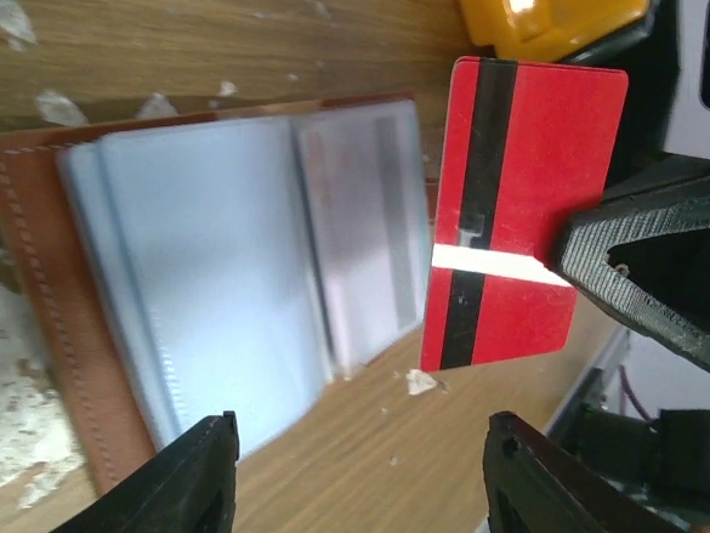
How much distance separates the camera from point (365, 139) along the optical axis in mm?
173

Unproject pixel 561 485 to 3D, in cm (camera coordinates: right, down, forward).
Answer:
(2.8, 2.9, 6.3)

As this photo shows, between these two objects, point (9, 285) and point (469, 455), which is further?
point (469, 455)

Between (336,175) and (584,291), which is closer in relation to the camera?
(584,291)

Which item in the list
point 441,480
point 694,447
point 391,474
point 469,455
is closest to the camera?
point 391,474

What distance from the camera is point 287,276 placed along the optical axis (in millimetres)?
150

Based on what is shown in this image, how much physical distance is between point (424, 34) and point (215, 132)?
0.450ft

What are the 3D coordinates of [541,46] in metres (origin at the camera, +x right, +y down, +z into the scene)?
(0.088, -0.103, 0.222)

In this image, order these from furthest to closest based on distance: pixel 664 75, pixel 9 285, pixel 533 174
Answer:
pixel 664 75
pixel 533 174
pixel 9 285

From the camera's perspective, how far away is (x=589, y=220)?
132 mm

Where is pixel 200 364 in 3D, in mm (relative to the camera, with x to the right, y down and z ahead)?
(-41, 26, 127)

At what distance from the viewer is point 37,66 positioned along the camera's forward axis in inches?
4.06

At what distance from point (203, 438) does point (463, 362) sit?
8.5 cm

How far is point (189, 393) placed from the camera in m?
0.12

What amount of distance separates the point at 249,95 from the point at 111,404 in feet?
0.32

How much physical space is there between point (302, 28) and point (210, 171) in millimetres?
70

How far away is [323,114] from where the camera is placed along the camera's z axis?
159 mm

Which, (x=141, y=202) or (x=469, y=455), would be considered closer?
(x=141, y=202)

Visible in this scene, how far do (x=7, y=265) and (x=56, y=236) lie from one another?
0.01 metres

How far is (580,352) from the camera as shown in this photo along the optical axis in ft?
1.62

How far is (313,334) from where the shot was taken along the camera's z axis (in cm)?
16.3

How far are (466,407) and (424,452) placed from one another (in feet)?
0.16

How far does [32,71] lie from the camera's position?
10.2 cm
